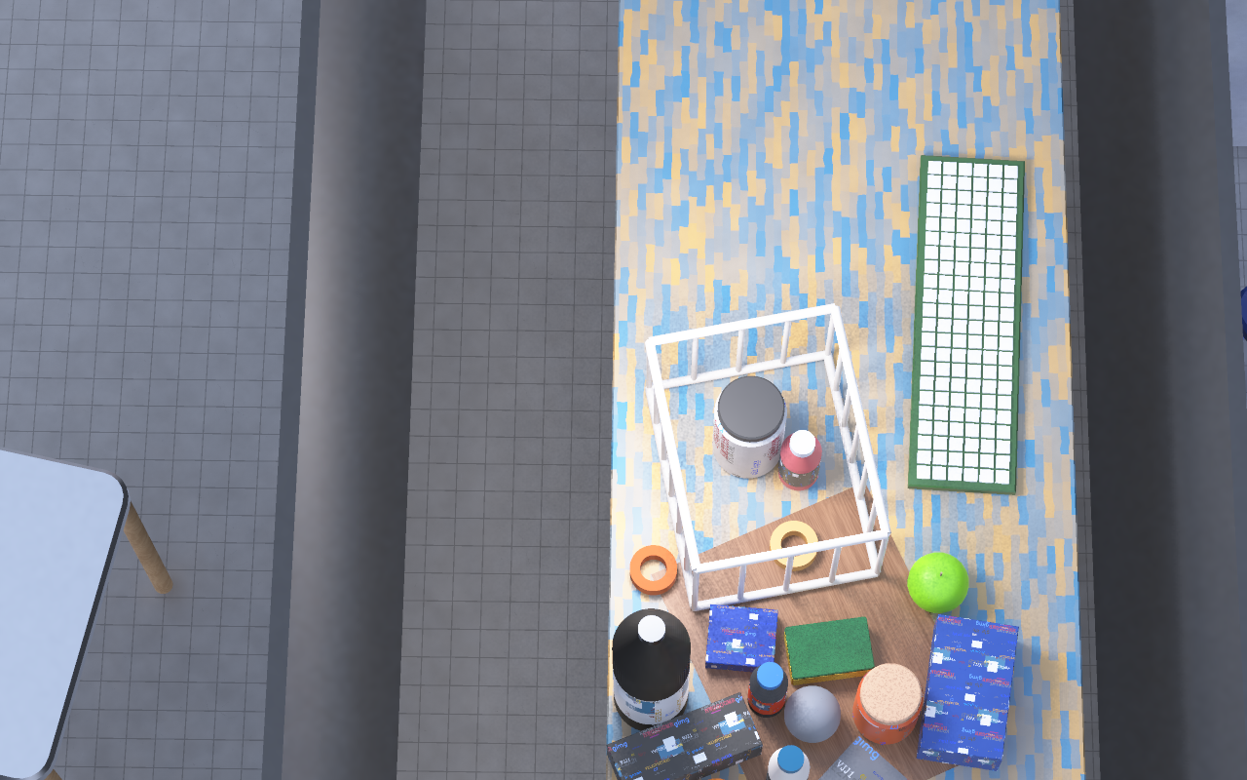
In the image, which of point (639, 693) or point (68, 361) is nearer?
point (639, 693)

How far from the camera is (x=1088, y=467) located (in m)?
4.768

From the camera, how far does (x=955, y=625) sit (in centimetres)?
373.1

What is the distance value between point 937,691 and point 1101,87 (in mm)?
1310

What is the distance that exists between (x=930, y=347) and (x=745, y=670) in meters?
0.464

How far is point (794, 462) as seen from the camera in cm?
376.7

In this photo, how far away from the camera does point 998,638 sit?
12.223ft

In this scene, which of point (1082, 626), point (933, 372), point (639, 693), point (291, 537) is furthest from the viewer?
point (1082, 626)

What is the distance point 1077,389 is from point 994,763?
121.6 centimetres

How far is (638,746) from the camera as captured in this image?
12.111 ft

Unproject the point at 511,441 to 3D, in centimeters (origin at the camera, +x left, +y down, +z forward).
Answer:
(16.8, 7.7, 478.7)

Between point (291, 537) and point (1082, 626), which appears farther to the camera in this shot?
point (1082, 626)

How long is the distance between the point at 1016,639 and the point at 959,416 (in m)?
0.297

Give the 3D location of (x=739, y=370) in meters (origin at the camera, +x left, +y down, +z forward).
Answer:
(-0.142, -0.023, 3.882)

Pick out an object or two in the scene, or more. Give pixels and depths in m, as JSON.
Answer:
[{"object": "box", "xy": [967, 692], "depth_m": 3.704}]

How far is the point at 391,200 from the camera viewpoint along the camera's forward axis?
4.406 metres

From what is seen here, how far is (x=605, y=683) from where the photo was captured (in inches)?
183.61

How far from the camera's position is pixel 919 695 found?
3659 mm
